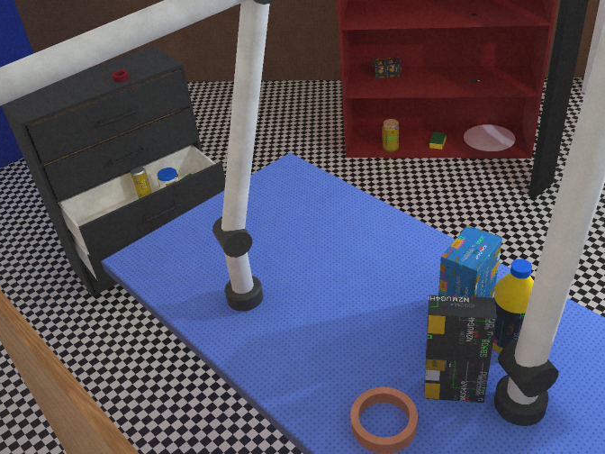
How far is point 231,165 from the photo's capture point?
39.74 inches

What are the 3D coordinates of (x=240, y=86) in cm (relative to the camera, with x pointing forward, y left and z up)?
(93.7, 9.0, 20.5)

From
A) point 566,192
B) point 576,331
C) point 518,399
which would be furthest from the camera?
point 576,331

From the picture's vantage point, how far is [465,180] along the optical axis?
2838 mm

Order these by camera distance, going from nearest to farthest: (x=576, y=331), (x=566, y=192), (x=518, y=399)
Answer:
(x=566, y=192) < (x=518, y=399) < (x=576, y=331)

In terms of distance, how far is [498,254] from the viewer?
104.8cm

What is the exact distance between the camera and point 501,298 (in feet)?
3.225

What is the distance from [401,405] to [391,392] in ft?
0.084

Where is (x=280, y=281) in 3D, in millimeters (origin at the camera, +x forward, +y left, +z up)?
(1228, 42, -104)

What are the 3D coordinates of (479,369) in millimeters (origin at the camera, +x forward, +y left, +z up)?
(932, -258, -208)

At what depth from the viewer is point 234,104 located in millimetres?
958

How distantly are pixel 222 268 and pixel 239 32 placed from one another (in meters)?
0.515

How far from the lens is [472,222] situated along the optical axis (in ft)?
8.582

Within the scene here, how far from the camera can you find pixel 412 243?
1277mm

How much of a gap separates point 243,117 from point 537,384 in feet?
1.864

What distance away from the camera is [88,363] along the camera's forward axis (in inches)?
87.46

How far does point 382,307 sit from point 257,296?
227mm

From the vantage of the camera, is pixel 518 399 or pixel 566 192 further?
pixel 518 399

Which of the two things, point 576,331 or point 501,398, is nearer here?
point 501,398

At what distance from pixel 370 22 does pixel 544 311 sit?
6.824 feet

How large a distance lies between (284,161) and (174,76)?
86.8cm

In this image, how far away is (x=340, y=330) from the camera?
1.120m

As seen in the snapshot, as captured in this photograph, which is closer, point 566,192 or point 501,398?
point 566,192
